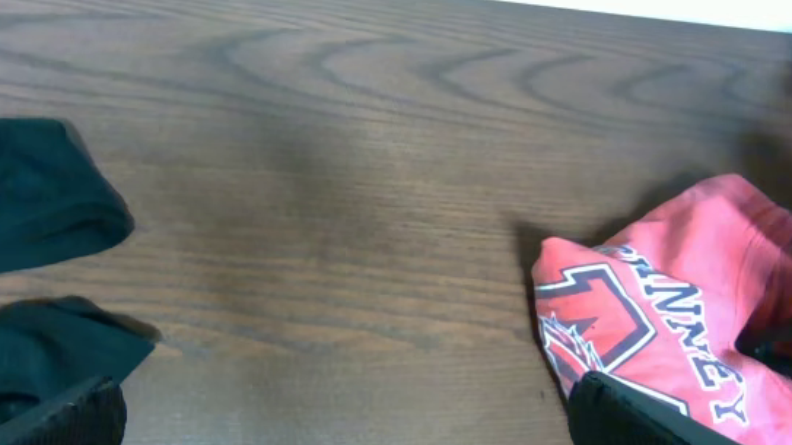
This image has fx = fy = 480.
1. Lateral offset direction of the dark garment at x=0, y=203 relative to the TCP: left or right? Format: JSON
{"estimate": "left"}
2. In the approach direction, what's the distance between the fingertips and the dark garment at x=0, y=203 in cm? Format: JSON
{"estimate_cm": 21}
